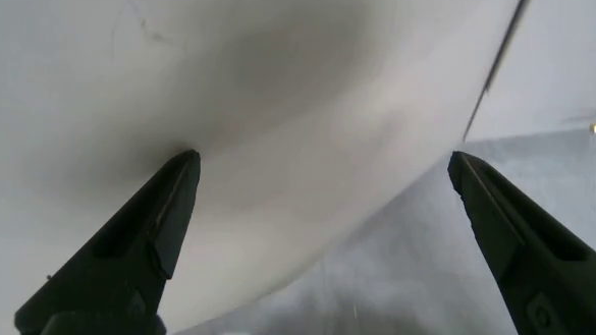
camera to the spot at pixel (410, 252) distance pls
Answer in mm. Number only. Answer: 637
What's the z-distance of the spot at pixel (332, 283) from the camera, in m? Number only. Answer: 0.685
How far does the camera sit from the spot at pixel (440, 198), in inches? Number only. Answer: 25.1
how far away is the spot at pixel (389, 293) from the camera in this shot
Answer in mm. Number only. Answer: 636
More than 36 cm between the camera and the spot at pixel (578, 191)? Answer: Yep
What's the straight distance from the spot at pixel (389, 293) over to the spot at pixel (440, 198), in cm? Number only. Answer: 20.9
